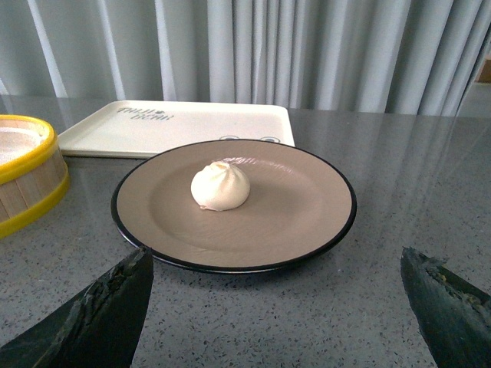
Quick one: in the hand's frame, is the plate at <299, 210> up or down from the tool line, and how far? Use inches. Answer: 3.9 inches down
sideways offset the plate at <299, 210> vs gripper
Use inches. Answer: 1.7 inches to the right
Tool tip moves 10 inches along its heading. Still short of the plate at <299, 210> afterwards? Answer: No
